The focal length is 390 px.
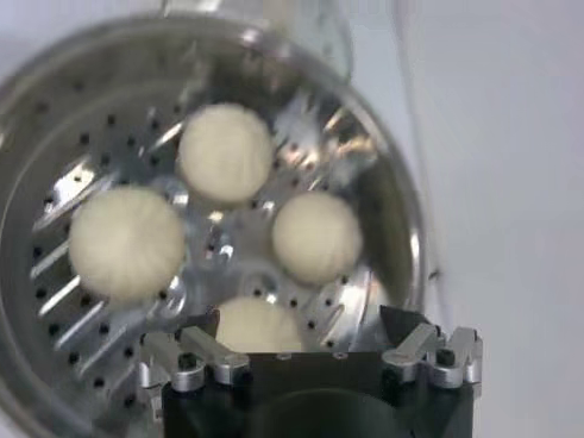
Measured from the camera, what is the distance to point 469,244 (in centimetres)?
53.1

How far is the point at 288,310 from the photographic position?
1.010 feet

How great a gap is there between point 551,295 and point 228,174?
15.24 inches

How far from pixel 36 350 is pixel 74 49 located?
189 millimetres

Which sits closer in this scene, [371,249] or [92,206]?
[92,206]

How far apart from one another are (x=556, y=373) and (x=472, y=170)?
262 mm

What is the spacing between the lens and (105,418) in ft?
0.791

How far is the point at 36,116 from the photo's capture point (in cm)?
25.4

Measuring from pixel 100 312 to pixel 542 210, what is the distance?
0.467 m

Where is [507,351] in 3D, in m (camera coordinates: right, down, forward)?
(0.255, 0.157, 0.462)

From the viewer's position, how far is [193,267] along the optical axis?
0.294m

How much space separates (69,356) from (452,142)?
53.4 cm

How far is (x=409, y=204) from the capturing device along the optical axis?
304 mm

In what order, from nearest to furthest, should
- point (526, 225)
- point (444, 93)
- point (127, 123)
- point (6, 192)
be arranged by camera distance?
point (6, 192), point (127, 123), point (526, 225), point (444, 93)

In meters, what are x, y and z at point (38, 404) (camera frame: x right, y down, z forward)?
(-0.138, 0.100, 0.206)

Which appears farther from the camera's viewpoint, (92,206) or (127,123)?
(127,123)

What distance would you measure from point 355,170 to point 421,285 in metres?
0.108

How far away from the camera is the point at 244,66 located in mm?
317

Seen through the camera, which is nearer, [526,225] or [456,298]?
[526,225]

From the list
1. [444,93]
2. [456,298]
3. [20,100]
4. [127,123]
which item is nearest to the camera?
[20,100]

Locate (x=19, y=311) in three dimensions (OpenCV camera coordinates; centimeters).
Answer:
(-17.3, 5.8, 24.2)

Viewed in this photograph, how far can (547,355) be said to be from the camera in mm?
428

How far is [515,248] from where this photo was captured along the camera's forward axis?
47.3cm
